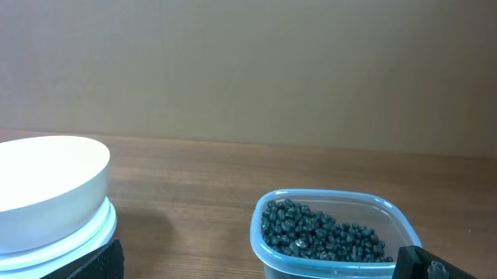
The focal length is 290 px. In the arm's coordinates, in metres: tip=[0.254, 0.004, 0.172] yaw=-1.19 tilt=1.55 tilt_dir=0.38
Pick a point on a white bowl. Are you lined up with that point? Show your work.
White bowl: at (44, 171)
Where the gripper would land if it went straight down: below the image
Gap right in the image ≈ -0.278 m
Gap up in the image ≈ 0.249 m
Image right, in the arm's axes = (cos(yaw), sin(yaw)) = (cos(-1.19), sin(-1.19)) = (0.372, -0.928)
Image up, in the arm's axes = (-sin(yaw), cos(yaw)) = (0.928, 0.372)
Move = gap right × image right + gap up × image up = -0.278 × (0.372, -0.928) + 0.249 × (0.928, 0.372) = (0.128, 0.351) m
Target = tip + move = (0.254, 0.004) + (0.128, 0.351) = (0.382, 0.355) m
Distance to move = √(0.128² + 0.351²) = 0.374 m
Lined up (within 0.02 m)? 0.374 ≥ 0.02, so no
